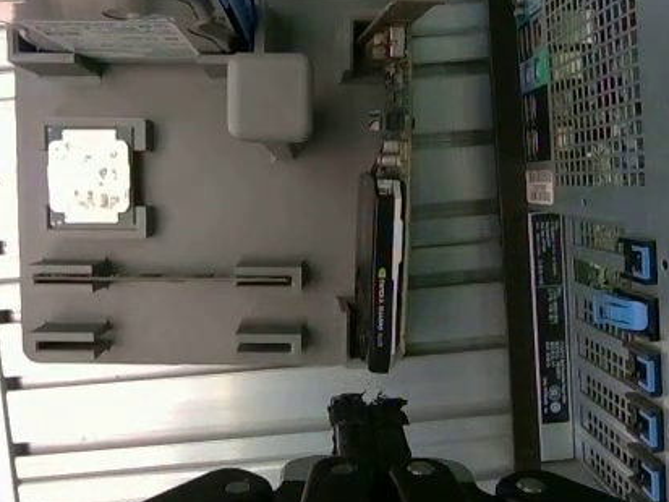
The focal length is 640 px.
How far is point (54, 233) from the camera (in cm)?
34.5
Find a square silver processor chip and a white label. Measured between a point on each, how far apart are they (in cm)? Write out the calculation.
Square silver processor chip: at (91, 161), depth ~ 33.9 cm
White label: at (144, 38), depth ~ 28.3 cm
Offset in the image plane ~ 6.6 cm
Depth offset = 33.9 - 28.3 = 5.6 cm
Straight-line distance = sqrt(offset in the image plane**2 + depth offset**2) = sqrt(6.6**2 + 5.6**2) = 8.7 cm
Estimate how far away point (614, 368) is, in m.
0.305
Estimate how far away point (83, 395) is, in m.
0.372
